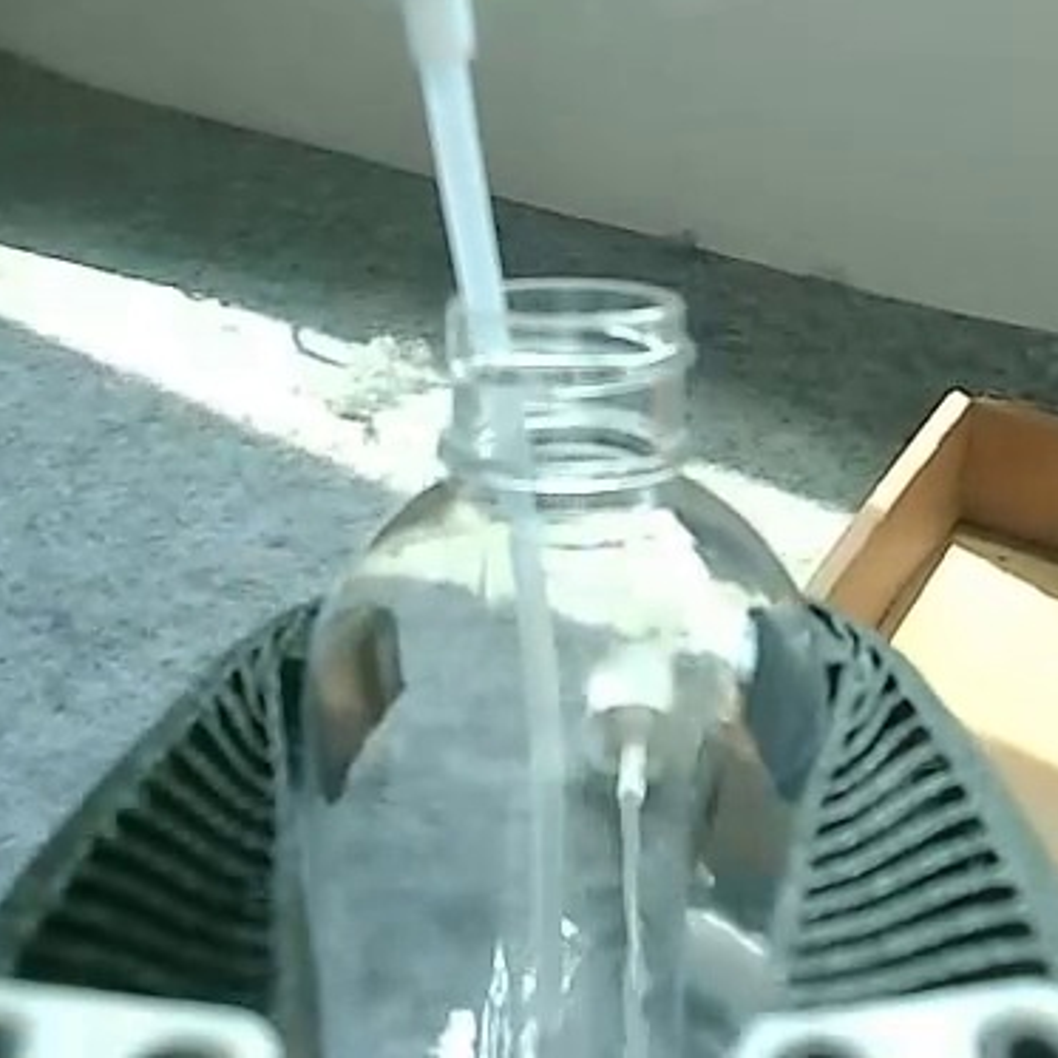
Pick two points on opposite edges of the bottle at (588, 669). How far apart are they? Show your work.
True size ≈ 4.3 cm
Endpoints: (307, 669), (821, 669)
Size in pixels = 821 - 307 = 514 px
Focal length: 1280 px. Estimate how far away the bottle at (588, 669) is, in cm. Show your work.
Depth = focal length * true size / size in pixels = 1280 * 4.3 / 514 = 10.7 cm
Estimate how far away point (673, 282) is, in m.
0.499
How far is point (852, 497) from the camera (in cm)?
37.8
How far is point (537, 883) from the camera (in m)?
0.101
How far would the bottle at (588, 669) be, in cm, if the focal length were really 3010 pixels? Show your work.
Depth = focal length * true size / size in pixels = 3010 * 4.3 / 514 = 25.2 cm
